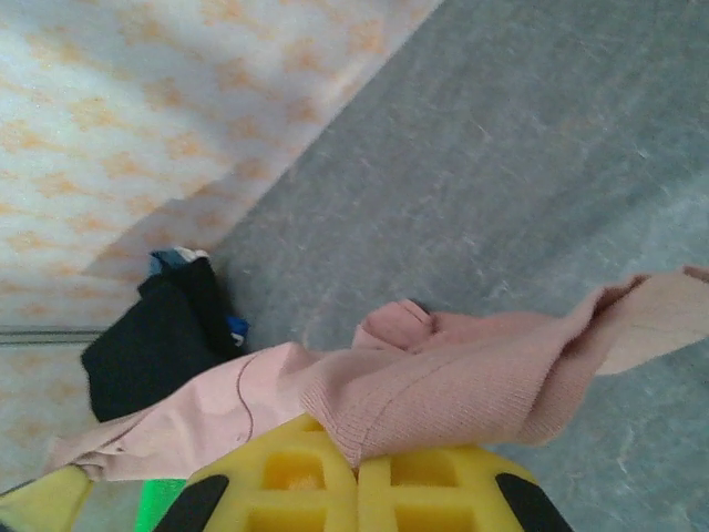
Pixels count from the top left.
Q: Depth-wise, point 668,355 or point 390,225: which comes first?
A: Point 668,355.
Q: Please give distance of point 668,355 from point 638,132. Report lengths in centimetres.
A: 20.6 centimetres.
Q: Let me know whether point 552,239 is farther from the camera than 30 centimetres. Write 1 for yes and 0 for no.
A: 1
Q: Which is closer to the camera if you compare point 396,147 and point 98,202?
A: Point 396,147.
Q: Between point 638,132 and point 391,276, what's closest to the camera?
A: Point 638,132.
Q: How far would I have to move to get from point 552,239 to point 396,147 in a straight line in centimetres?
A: 24.6 centimetres.
